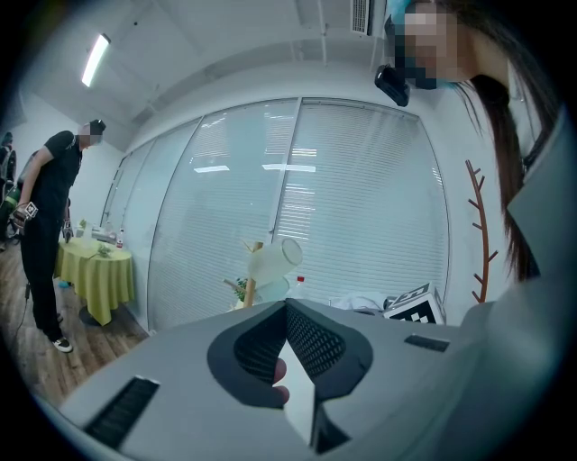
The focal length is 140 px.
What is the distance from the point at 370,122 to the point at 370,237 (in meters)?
0.87

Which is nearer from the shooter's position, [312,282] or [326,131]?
[312,282]

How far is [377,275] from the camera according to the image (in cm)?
60.4

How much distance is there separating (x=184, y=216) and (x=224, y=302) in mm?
689

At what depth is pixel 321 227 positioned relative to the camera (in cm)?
70.2

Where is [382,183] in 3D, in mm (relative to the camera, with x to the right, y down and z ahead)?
(548, -274, 680)

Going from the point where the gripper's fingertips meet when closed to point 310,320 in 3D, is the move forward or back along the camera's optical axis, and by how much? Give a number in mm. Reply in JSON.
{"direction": "back", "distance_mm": 38}

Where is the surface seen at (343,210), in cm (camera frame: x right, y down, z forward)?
(29.1, -10.6, 69.6)

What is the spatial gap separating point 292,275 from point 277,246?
49.9 cm

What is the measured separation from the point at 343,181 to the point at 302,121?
1.953 feet

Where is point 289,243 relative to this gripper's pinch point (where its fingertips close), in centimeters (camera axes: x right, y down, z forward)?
(-0.6, -2.9, 13.2)

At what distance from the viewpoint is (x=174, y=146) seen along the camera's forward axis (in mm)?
1108

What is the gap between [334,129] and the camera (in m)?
0.80

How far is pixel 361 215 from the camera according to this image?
67.3cm

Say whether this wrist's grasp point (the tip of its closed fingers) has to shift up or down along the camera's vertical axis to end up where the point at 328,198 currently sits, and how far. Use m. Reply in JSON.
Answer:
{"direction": "up", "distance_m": 0.227}

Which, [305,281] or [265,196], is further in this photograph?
[265,196]

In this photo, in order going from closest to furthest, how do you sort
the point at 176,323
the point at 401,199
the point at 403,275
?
the point at 403,275 < the point at 401,199 < the point at 176,323

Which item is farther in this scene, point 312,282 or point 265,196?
point 265,196

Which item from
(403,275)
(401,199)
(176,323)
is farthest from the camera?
(176,323)

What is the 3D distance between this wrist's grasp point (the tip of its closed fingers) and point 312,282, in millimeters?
602

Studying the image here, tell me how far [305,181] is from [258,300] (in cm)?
66.9

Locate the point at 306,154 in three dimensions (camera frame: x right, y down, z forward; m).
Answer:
(0.115, -0.482, 0.795)

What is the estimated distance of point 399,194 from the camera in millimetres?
650

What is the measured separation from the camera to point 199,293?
74.6cm

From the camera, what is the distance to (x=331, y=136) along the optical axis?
0.79 metres

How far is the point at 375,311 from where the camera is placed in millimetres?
217

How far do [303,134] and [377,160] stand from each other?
1.713 ft
